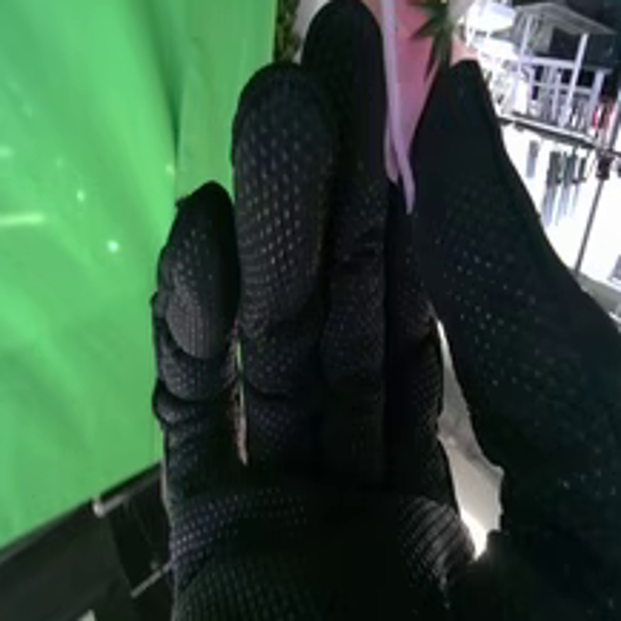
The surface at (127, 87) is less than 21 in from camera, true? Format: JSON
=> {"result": false}
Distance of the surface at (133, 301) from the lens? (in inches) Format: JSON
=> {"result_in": 45.3}
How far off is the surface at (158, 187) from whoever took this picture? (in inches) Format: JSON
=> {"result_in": 43.5}
